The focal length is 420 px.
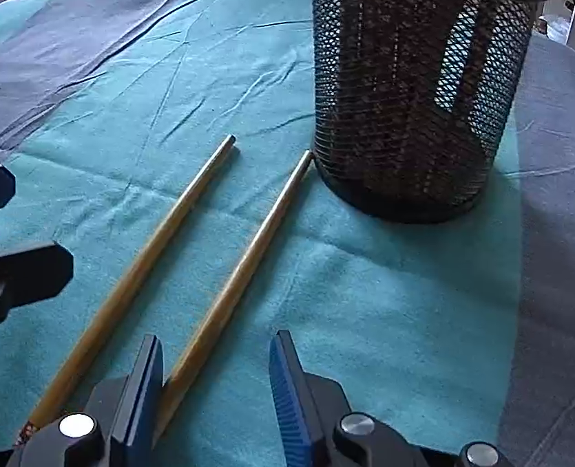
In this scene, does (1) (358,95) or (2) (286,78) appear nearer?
(1) (358,95)

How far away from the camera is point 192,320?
0.451 feet

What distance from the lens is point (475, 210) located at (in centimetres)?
16.6

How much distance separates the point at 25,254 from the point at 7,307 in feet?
0.049

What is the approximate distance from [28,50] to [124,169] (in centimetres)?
20.8

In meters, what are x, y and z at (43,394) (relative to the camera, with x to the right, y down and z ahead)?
(-0.081, 0.055, 0.118)

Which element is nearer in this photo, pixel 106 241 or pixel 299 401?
pixel 299 401

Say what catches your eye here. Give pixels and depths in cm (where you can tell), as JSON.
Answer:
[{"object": "mesh holder", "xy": [421, 78]}, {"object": "cloth", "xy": [452, 318], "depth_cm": 13.6}]

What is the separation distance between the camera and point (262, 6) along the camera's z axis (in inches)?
11.14

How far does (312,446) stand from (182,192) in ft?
0.411

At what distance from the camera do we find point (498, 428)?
0.111m

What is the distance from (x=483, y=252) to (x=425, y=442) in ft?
0.250

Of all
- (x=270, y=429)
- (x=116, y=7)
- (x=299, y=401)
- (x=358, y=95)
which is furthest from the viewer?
(x=116, y=7)

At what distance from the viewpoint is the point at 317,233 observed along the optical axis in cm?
16.0

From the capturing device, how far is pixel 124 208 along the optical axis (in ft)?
0.556

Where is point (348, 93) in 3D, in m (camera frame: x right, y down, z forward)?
(0.022, -0.047, 0.137)

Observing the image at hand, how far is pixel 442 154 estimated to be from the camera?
13.9 cm

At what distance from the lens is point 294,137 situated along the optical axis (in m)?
0.195
